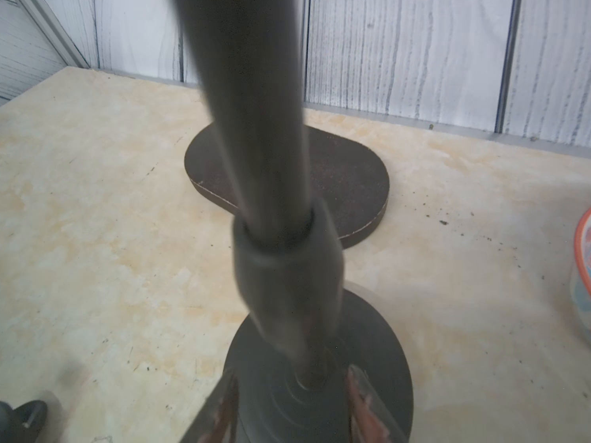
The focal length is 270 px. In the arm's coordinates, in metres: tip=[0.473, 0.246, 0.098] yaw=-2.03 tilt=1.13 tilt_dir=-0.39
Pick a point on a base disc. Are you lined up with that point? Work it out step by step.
Base disc: pixel (285, 412)
Going straight down, the gripper lands at: (313, 402)
Offset right in the picture ≈ -0.013 m
Offset up in the picture ≈ -0.007 m
Picture right, in the arm's axes = (cos(yaw), sin(yaw)) = (cos(-2.03), sin(-2.03)) = (-0.443, -0.896)
Picture up, in the arm's axes = (-sin(yaw), cos(yaw)) = (0.896, -0.443)
Move = offset right * picture right + offset up * picture up = -0.013 * (-0.443, -0.896) + (-0.007) * (0.896, -0.443) = (-0.001, 0.015) m
Goal = tip + move = (0.473, 0.246) + (-0.001, 0.015) = (0.472, 0.261) m
Distance to move = sqrt((-0.001)^2 + 0.015^2) = 0.015 m
Lined up (within 0.02 m)? 0.015 < 0.02, so yes
